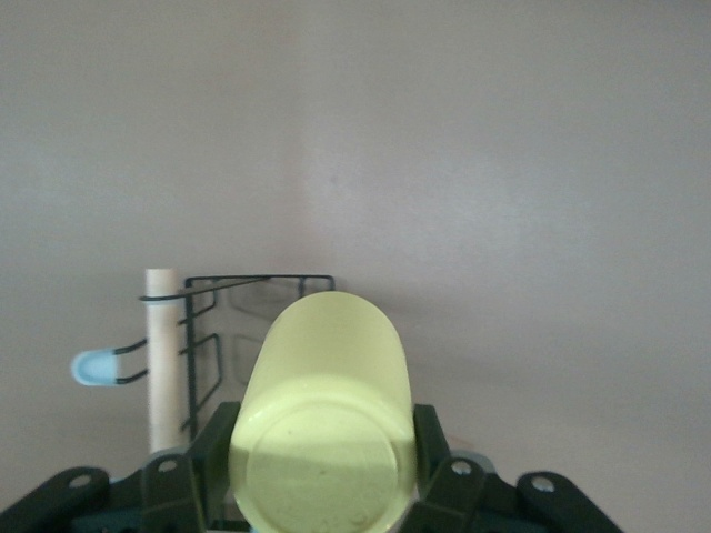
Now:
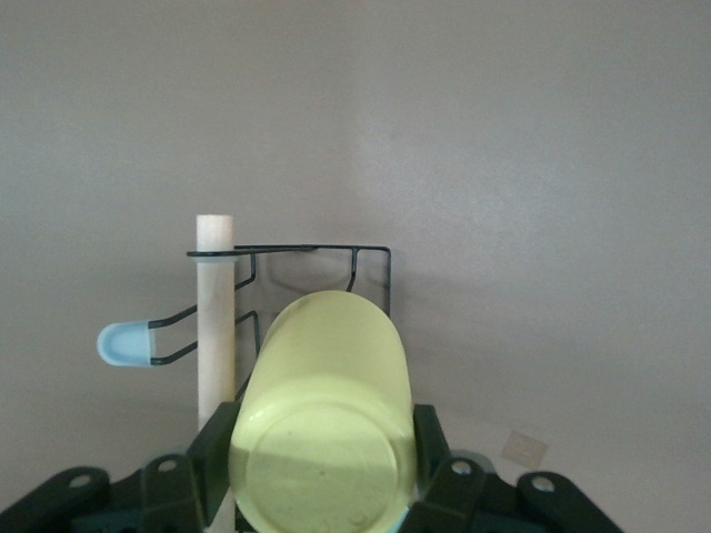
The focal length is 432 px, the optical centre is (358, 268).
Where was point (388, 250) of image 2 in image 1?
[331, 278]
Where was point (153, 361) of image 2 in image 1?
[118, 381]
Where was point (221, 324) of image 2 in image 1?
[168, 353]
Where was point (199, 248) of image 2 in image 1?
[148, 293]
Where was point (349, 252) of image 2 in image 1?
[297, 280]
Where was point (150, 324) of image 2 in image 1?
[116, 351]
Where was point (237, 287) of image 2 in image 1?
[199, 314]
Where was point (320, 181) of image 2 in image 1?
[271, 219]
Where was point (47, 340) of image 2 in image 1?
[31, 363]
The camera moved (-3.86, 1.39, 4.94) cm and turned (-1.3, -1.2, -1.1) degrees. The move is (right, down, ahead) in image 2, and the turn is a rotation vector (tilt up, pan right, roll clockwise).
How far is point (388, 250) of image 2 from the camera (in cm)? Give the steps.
In image 1: (331, 278)
Lens distortion: small
Corrected for the turn = (331, 278) rotated by (1.3, 1.2, 1.1) degrees = (340, 268)
Parallax in x = 340 - 388 = -48 px
Pixels from centre = 340 - 358 = -18 px
Depth = (focal length × move right - pixels from centre × move ahead) / parallax = (432 × (-3.86) - (-18) × 4.94) / (-48) = (-1667.52 - (-88.92)) / (-48) = -1578.6 / (-48) = 32.9 cm
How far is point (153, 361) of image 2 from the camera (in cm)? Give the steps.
In image 1: (118, 381)
Lens distortion: small
Corrected for the turn = (118, 381) rotated by (1.3, 1.2, 1.1) degrees = (129, 365)
Parallax in x = 129 - 153 = -24 px
Pixels from centre = 129 - 358 = -229 px
Depth = (focal length × move right - pixels from centre × move ahead) / parallax = (432 × (-3.86) - (-229) × 4.94) / (-24) = (-1667.52 - (-1131.26)) / (-24) = -536.26 / (-24) = 22.3 cm
